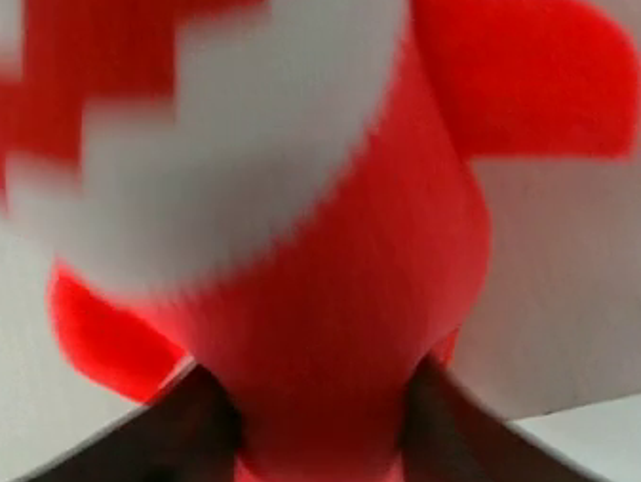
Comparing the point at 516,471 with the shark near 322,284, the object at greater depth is the shark near 322,284.
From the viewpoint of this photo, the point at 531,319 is 14.9 cm away.
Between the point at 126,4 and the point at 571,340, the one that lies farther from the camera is the point at 571,340.
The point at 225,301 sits 11.0 cm from the camera.
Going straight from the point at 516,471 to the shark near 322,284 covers 4.1 cm.
